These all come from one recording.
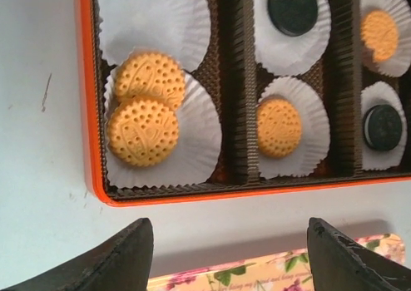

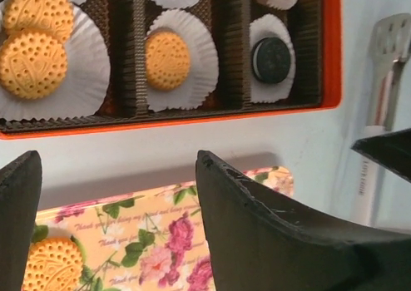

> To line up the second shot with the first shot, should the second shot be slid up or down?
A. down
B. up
A.
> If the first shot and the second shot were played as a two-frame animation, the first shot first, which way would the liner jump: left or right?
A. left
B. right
A.
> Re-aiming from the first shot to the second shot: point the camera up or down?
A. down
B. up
A.
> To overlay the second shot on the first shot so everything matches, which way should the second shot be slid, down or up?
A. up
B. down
B.
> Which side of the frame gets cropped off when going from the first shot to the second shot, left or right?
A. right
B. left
B.
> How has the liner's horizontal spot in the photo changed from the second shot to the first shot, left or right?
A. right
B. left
A.
